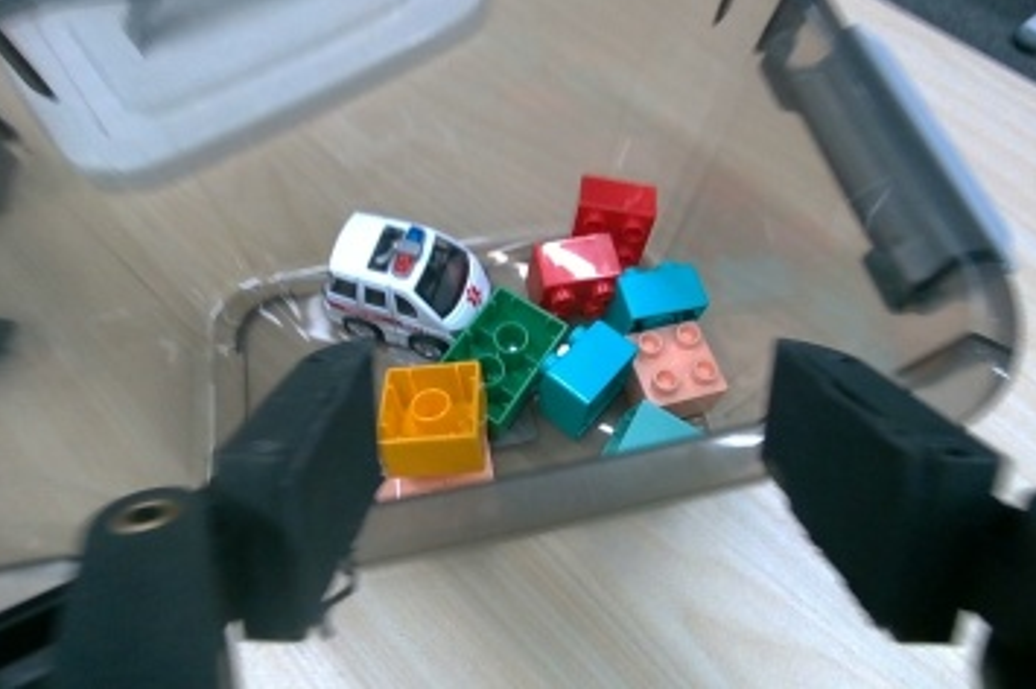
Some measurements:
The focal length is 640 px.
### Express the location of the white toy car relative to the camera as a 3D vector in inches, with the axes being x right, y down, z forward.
-1.6, -0.8, 9.1

